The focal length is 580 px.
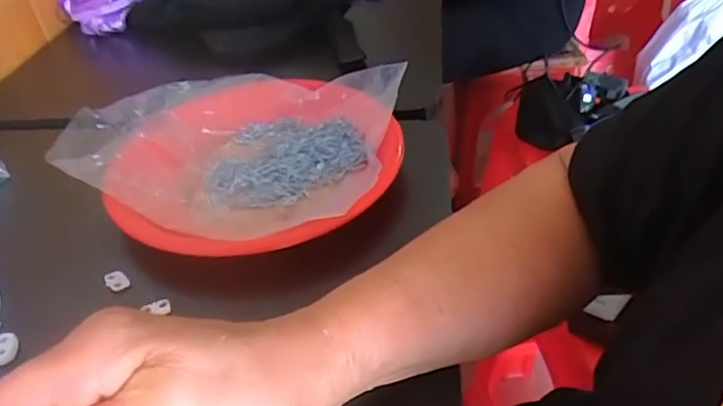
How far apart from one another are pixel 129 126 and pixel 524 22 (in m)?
0.85

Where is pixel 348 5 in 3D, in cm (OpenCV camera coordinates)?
(-1.6, -25.1, 74.5)

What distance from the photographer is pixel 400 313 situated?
10.24 inches

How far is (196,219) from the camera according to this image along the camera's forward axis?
0.43 meters

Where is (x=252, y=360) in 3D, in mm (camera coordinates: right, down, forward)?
(-40, 58, 212)

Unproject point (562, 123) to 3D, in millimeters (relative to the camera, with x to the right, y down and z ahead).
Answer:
(310, -121, 891)

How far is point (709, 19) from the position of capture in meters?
1.42

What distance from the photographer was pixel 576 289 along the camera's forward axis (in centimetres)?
32.4

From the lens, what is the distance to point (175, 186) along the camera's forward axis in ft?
1.49

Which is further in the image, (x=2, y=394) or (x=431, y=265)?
(x=431, y=265)

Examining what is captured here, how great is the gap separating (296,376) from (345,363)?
0.03 meters

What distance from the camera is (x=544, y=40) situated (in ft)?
3.82

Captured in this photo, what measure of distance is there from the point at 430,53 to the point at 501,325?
3.010 ft

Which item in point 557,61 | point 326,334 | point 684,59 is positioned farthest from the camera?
point 684,59

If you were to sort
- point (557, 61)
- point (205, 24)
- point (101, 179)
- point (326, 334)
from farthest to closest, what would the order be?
1. point (557, 61)
2. point (205, 24)
3. point (101, 179)
4. point (326, 334)

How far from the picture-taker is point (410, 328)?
10.39 inches

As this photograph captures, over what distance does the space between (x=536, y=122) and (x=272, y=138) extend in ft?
1.88

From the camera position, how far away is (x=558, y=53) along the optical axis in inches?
48.15

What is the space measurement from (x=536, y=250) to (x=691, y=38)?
1422mm

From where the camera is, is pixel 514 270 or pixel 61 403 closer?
pixel 61 403

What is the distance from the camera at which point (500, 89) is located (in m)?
1.29

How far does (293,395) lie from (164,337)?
0.05 meters
